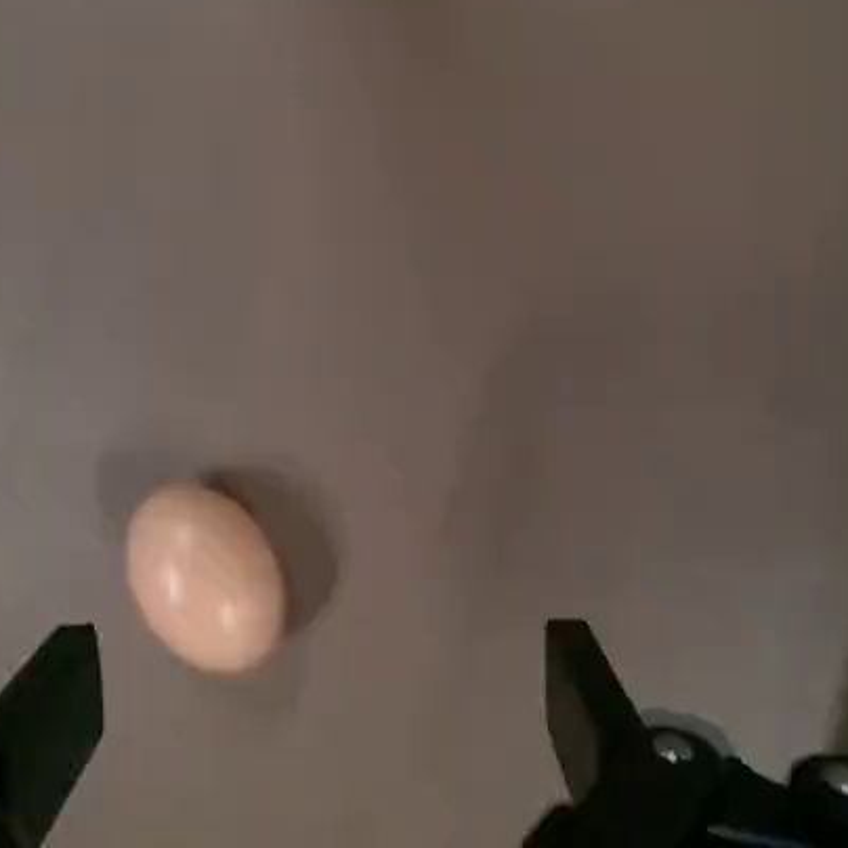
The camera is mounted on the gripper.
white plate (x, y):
White plate not found
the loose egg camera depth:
9 inches
